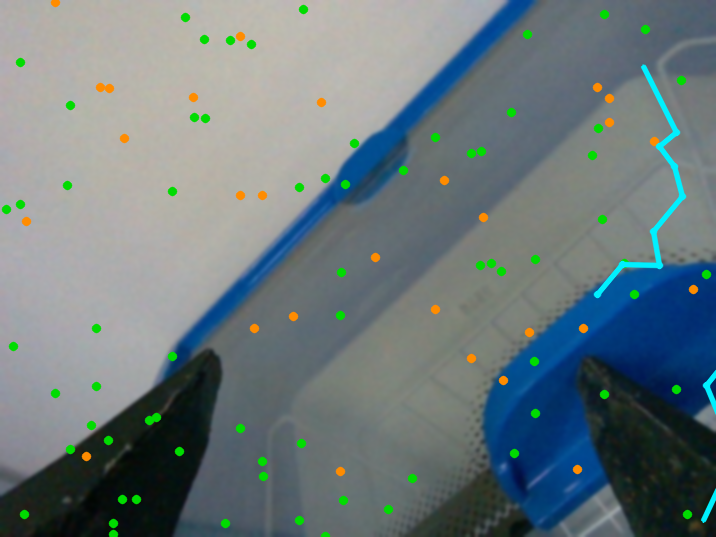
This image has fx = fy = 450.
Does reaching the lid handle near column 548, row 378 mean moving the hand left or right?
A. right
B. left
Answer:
A
